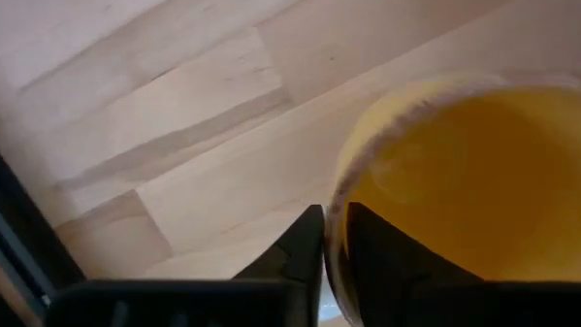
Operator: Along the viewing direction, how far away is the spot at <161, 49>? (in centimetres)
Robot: roughly 17.1 centimetres
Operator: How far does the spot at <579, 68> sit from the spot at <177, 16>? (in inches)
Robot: roughly 8.6 inches
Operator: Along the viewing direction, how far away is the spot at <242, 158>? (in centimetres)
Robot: roughly 18.2 centimetres
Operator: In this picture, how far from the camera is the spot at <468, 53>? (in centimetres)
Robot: roughly 16.5 centimetres
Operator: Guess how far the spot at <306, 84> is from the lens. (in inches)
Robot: roughly 6.8 inches
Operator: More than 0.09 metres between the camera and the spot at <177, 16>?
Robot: yes
